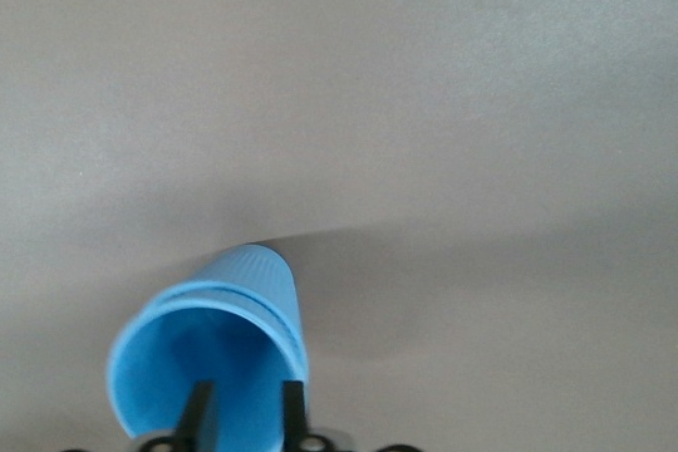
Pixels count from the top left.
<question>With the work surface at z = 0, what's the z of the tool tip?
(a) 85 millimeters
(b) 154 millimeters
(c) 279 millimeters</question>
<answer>b</answer>
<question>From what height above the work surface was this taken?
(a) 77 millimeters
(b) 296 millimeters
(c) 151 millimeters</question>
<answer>b</answer>
